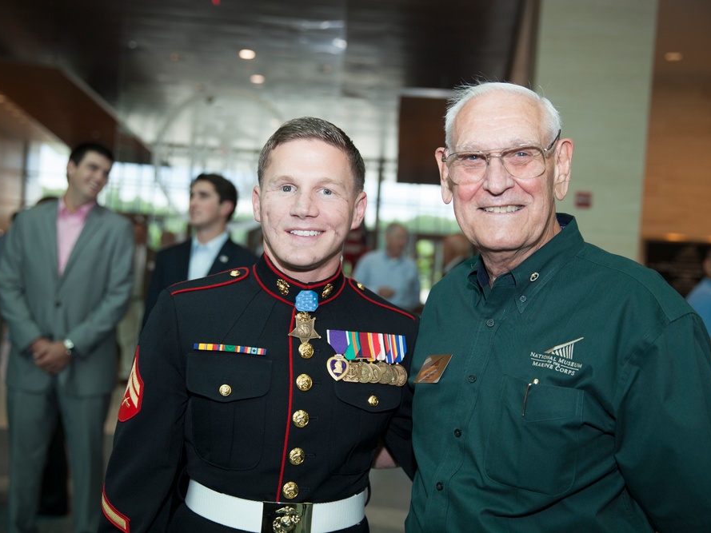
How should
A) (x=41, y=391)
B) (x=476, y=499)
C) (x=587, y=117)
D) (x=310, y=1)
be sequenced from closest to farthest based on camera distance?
(x=476, y=499) → (x=41, y=391) → (x=587, y=117) → (x=310, y=1)

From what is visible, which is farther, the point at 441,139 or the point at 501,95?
the point at 441,139

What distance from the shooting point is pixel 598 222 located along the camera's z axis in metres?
4.91

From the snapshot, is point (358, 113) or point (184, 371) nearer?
point (184, 371)

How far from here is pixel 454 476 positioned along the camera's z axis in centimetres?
136

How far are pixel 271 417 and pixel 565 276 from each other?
27.1 inches

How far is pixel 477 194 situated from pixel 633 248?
3.78 metres

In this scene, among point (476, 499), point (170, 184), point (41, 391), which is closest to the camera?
point (476, 499)

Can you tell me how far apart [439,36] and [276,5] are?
5.50 ft

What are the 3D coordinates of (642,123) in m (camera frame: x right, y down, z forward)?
(2.03, -1.01, 4.92)

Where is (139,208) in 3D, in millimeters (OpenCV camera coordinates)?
(-2425, -646, 7761)

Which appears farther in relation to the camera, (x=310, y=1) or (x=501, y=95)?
(x=310, y=1)

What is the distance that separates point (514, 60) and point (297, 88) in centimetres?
237

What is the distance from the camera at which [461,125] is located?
151 cm

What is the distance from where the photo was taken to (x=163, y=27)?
706 cm

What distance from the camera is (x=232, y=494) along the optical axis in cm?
146

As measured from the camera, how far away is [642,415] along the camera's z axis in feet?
3.96

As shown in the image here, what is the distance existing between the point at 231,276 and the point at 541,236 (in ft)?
2.39

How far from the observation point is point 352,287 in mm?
1749

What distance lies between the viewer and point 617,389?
124 cm

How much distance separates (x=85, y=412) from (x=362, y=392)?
2.05 metres

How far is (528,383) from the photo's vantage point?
1329 millimetres

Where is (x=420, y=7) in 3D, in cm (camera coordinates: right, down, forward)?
(59, -238, 636)
